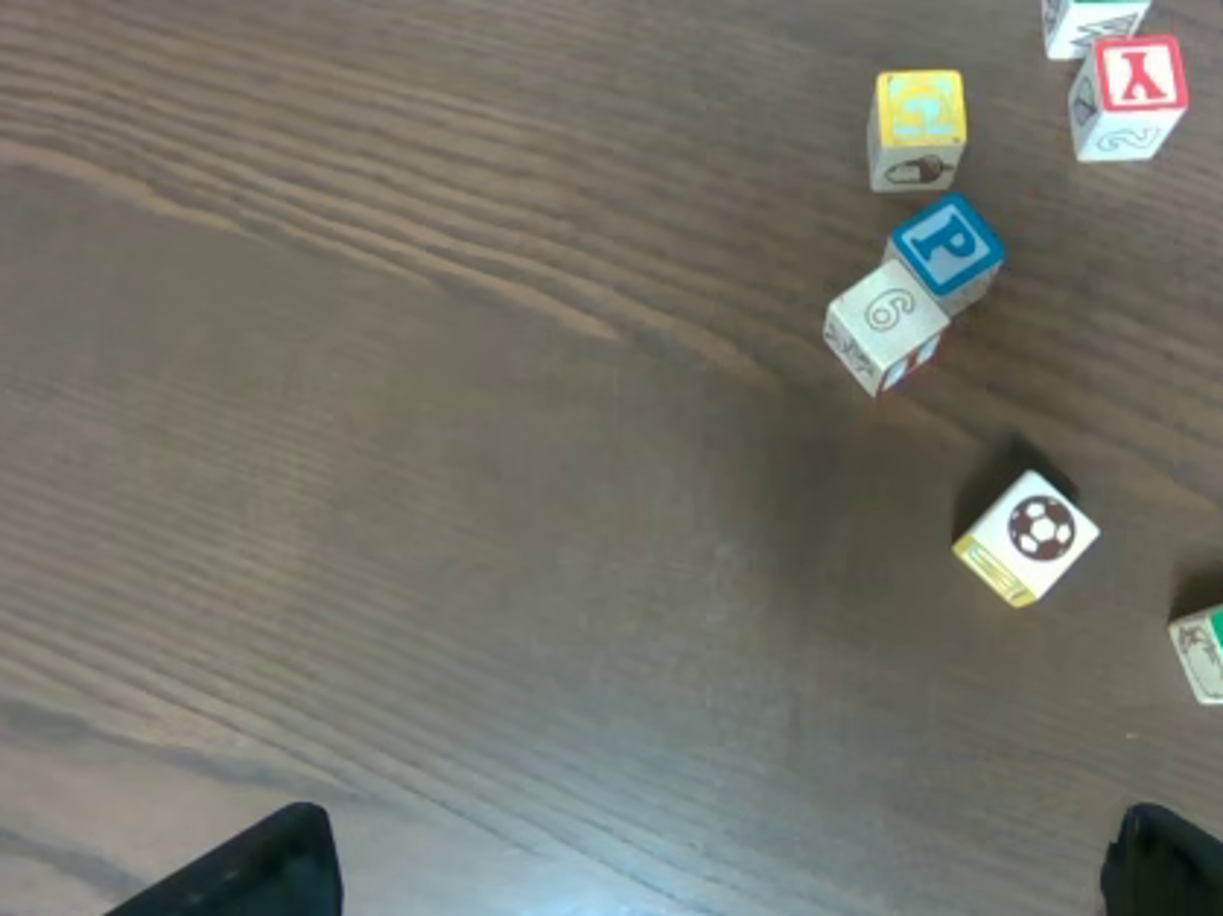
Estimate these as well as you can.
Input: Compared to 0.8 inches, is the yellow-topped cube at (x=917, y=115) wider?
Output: Yep.
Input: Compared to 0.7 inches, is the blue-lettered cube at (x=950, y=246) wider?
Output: Yep.
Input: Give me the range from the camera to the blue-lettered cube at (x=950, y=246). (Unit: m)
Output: About 0.32 metres from the camera.
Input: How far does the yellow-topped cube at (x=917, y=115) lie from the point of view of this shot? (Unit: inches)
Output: About 13 inches.
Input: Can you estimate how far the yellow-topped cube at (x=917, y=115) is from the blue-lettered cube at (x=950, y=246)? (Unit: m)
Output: Looks like 0.05 metres.
